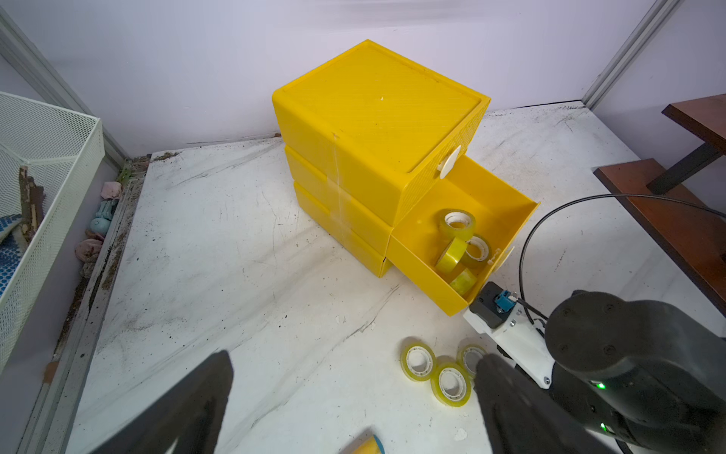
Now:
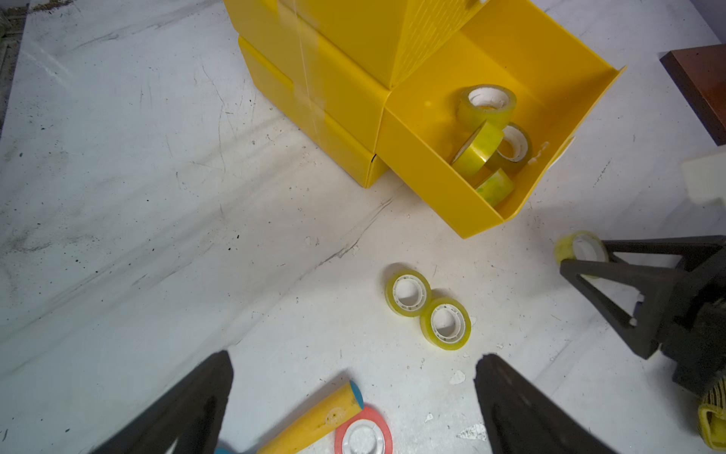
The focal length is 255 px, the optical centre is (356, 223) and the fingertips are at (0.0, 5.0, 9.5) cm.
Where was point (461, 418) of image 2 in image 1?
out of view
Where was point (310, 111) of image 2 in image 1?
[340, 227]
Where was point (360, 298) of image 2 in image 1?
[379, 365]
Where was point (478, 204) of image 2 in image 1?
[452, 294]
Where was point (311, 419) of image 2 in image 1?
out of view
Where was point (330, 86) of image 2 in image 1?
[356, 219]
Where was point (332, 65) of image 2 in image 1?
[359, 211]
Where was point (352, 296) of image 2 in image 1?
[372, 363]
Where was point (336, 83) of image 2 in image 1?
[360, 219]
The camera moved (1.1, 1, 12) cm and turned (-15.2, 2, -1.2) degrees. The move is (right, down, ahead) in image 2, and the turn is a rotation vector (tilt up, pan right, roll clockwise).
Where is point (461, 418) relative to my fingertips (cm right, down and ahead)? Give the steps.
In image 1: out of view, so can't triangulate
Estimated depth ≈ 25.3 cm
Right of the camera ≈ 10.5 cm
Down from the camera ≈ 18.1 cm
Offset = (right, down, depth) − fingertips = (10.5, 18.1, 25.3) − (0.0, 5.0, 9.5) = (10.5, 13.1, 15.8) cm
Between the fingers? no
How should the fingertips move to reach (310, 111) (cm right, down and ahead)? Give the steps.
In image 1: (340, 227)
Lens distortion: small, but non-square pixels can throw off triangulation
Estimated depth ≈ 27.0 cm
Right of the camera ≈ -4.9 cm
Down from the camera ≈ -11.1 cm
Offset = (right, down, depth) − fingertips = (-4.9, -11.1, 27.0) − (0.0, 5.0, 9.5) = (-4.9, -16.1, 17.5) cm
Between the fingers? no
